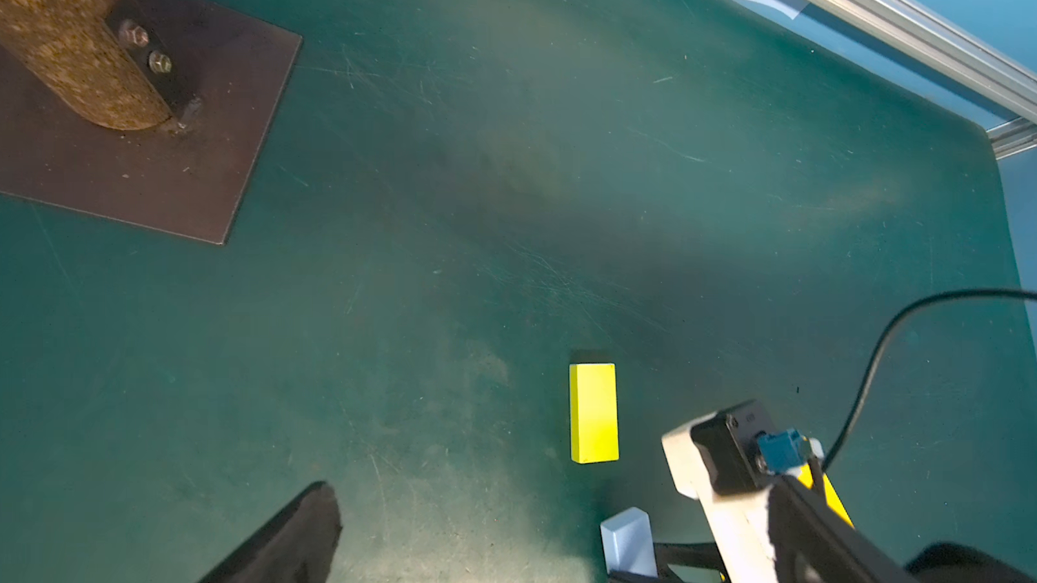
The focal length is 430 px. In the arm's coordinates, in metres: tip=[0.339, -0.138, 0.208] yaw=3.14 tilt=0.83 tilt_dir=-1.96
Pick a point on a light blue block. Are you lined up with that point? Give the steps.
Light blue block: pixel (626, 531)
Going straight down, the gripper lands at: (435, 403)
Gap right in the image ≈ 0.115 m
Gap up in the image ≈ -0.071 m
Image right, in the arm's axes = (cos(yaw), sin(yaw)) = (cos(3.14), sin(3.14)) = (-1.000, 0.002)
Image up, in the arm's axes = (-sin(yaw), cos(yaw)) = (-0.002, -1.000)
Move = gap right × image right + gap up × image up = 0.115 × (-1.000, 0.002) + (-0.071) × (-0.002, -1.000) = (-0.115, 0.071) m
New position = tip + move = (0.339, -0.138) + (-0.115, 0.071) = (0.224, -0.067) m
Distance to move = √((-0.115)² + 0.071²) = 0.135 m
Lined up (within 0.02 m)? 0.135 ≥ 0.02, so no
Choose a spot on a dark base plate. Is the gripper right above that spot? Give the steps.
Dark base plate: pixel (157, 179)
Going straight down, the gripper lands at: (435, 403)
Gap right in the image ≈ -0.159 m
Gap up in the image ≈ 0.116 m
Image right, in the arm's axes = (cos(yaw), sin(yaw)) = (cos(3.14), sin(3.14)) = (-1.000, 0.002)
Image up, in the arm's axes = (-sin(yaw), cos(yaw)) = (-0.002, -1.000)
Move = gap right × image right + gap up × image up = -0.159 × (-1.000, 0.002) + 0.116 × (-0.002, -1.000) = (0.159, -0.116) m
New position = tip + move = (0.339, -0.138) + (0.159, -0.116) = (0.498, -0.254) m
Distance to move = √(0.159² + (-0.116)²) = 0.197 m
Lined up (within 0.02 m)? 0.197 ≥ 0.02, so no
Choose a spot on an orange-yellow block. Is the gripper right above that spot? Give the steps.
Orange-yellow block: pixel (591, 378)
Going straight down, the gripper lands at: (435, 403)
Gap right in the image ≈ 0.100 m
Gap up in the image ≈ 0.012 m
Image right, in the arm's axes = (cos(yaw), sin(yaw)) = (cos(3.14), sin(3.14)) = (-1.000, 0.002)
Image up, in the arm's axes = (-sin(yaw), cos(yaw)) = (-0.002, -1.000)
Move = gap right × image right + gap up × image up = 0.100 × (-1.000, 0.002) + 0.012 × (-0.002, -1.000) = (-0.100, -0.012) m
New position = tip + move = (0.339, -0.138) + (-0.100, -0.012) = (0.239, -0.150) m
Distance to move = √((-0.100)² + (-0.012)²) = 0.101 m
Lined up (within 0.02 m)? 0.101 ≥ 0.02, so no
